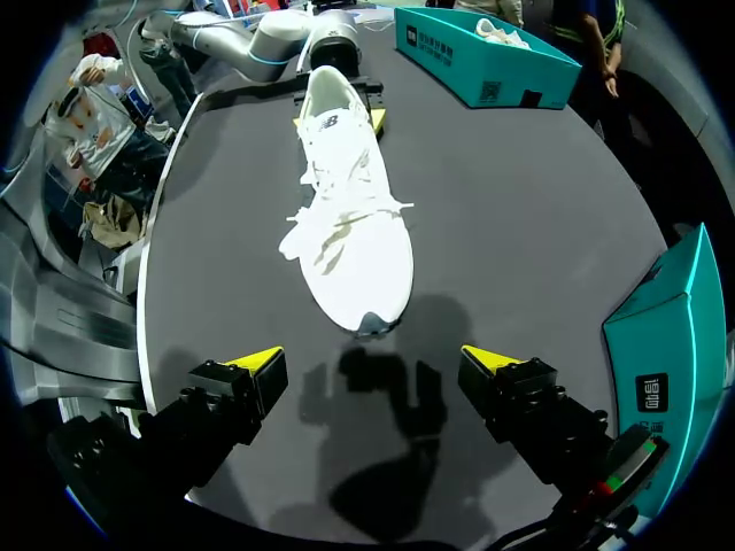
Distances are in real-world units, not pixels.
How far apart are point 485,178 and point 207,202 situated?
0.409 meters

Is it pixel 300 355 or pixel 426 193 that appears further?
pixel 426 193

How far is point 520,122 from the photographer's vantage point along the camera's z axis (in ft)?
1.080

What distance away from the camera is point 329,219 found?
169 millimetres

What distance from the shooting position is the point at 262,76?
350 millimetres

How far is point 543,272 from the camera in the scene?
0.229m

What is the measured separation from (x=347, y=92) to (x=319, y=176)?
0.105 metres

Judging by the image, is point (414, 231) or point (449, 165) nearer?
point (414, 231)

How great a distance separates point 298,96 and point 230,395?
37.7 cm

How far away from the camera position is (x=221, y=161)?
0.345m

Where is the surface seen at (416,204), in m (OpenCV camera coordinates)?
(0.050, -0.068, 0.272)

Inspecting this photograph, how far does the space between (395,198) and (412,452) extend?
0.905ft

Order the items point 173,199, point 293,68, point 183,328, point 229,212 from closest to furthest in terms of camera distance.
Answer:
point 183,328 < point 229,212 < point 173,199 < point 293,68

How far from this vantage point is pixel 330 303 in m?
0.175

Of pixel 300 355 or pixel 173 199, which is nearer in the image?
pixel 300 355

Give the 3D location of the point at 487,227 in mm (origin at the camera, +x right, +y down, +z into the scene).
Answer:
(131, -42, 255)

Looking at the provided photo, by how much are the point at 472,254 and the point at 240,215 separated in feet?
0.968

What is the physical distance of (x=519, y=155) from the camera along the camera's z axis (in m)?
0.296

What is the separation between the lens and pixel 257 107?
0.404 metres

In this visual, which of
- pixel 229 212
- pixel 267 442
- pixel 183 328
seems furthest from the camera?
pixel 229 212

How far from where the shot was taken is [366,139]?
0.193 metres

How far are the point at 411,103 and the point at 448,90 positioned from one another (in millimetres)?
103

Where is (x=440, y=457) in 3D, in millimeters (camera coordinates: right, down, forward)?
(65, 186, 172)
